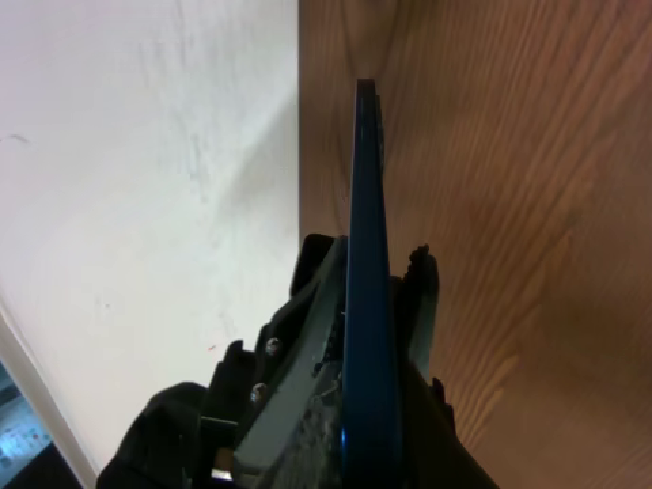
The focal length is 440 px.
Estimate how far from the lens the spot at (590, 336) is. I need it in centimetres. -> Roughly 38.2 cm from the viewpoint.
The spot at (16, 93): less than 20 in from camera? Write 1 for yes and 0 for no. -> 1
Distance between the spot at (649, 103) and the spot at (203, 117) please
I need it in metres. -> 0.398 m or so.
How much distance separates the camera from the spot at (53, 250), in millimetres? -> Approximately 421 mm.
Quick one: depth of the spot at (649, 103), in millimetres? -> The camera is 281 mm from the spot at (649, 103).
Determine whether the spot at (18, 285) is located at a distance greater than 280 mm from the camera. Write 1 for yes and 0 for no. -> 1
